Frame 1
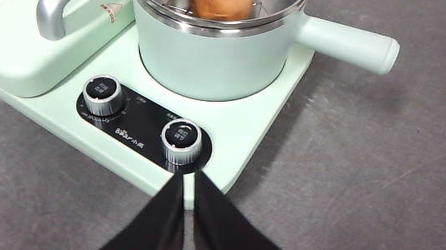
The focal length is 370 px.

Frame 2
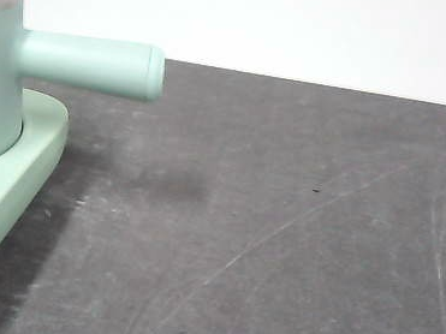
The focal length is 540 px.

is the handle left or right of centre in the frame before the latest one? right
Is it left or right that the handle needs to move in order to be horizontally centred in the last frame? right
